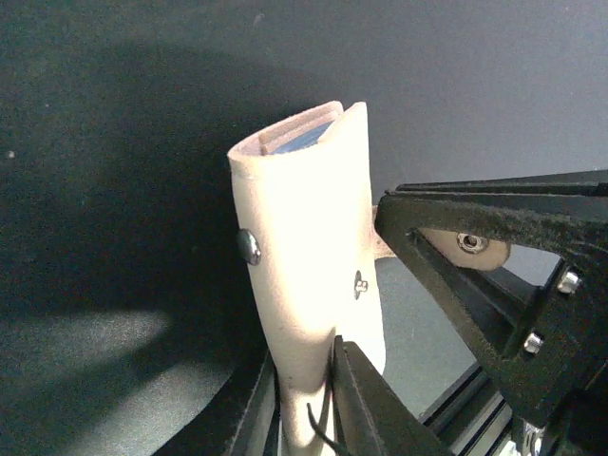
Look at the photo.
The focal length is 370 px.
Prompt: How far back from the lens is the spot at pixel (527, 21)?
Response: approximately 23.7 centimetres

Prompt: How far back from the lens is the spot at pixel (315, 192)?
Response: approximately 7.7 centimetres

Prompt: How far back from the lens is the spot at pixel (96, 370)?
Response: approximately 8.7 centimetres

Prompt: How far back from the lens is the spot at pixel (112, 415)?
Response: approximately 9.1 centimetres

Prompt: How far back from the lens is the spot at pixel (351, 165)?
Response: approximately 10.0 centimetres

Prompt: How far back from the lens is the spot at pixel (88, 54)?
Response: approximately 8.0 centimetres

